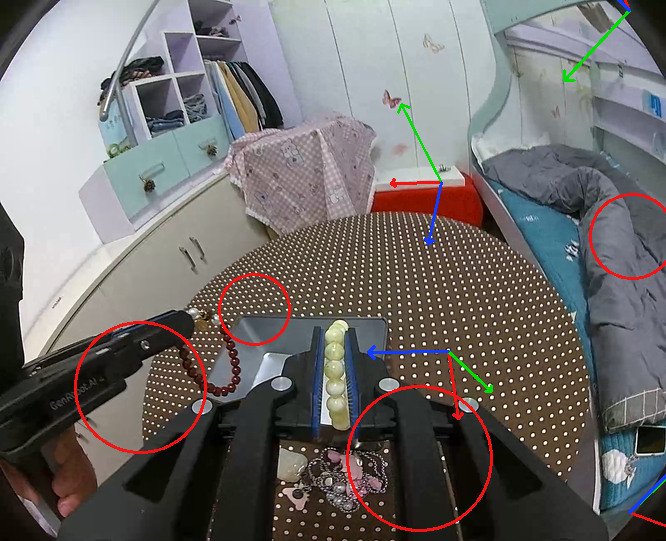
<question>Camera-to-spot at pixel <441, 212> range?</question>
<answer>approximately 1384 millimetres</answer>
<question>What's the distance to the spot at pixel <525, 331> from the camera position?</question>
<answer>approximately 211 millimetres</answer>
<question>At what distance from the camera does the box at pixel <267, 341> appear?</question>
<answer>approximately 258 millimetres</answer>
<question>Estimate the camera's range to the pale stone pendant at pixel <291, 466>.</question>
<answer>approximately 165 millimetres</answer>
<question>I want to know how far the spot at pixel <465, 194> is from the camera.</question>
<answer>approximately 1274 millimetres</answer>
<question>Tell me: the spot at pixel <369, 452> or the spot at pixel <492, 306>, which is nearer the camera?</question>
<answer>the spot at pixel <369, 452></answer>
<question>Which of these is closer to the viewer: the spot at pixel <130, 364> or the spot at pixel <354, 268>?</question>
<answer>the spot at pixel <130, 364></answer>
